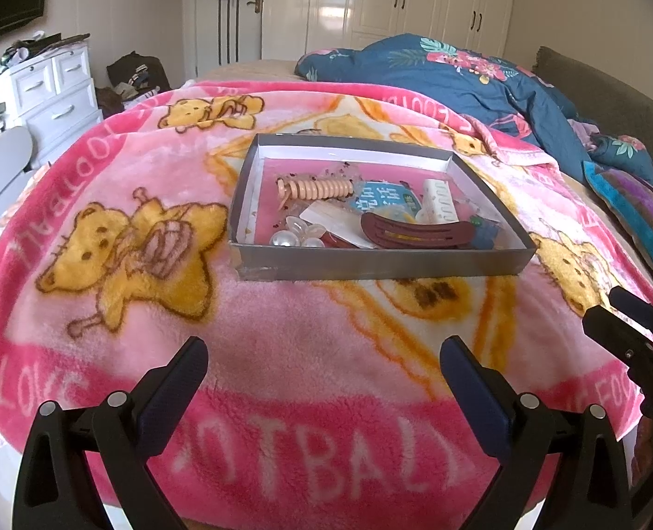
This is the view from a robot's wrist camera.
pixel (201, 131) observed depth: 41cm
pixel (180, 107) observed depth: 46cm
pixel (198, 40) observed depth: 221cm
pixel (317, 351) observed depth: 19cm
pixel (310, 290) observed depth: 23cm
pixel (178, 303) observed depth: 19cm
